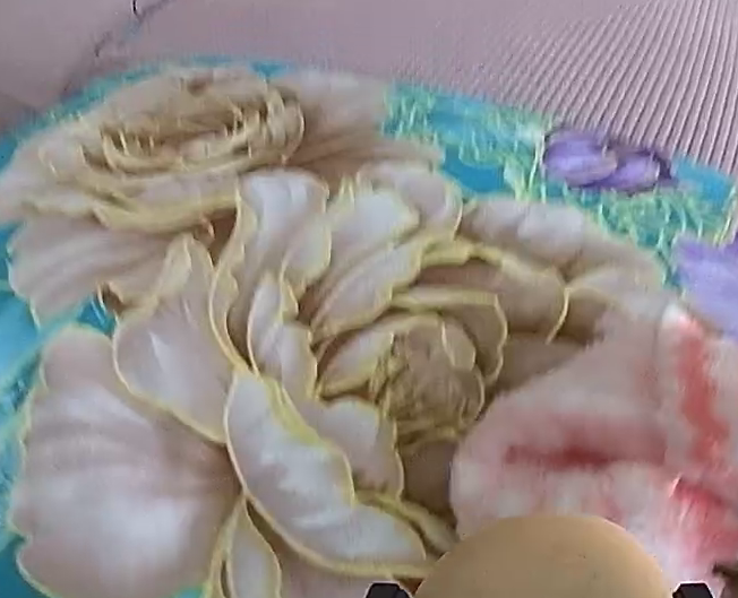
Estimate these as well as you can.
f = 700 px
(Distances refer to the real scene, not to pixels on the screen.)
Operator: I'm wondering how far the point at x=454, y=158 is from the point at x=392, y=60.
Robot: 14.7cm
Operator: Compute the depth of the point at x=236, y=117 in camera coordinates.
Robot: 38.2cm
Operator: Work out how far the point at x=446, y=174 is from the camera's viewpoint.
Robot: 32.7cm
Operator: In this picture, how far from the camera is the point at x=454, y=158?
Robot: 33.8cm
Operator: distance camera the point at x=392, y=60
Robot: 45.0cm
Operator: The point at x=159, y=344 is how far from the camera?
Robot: 25.1cm
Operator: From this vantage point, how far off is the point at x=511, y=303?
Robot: 26.4cm
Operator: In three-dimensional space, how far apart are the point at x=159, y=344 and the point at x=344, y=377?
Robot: 7.2cm
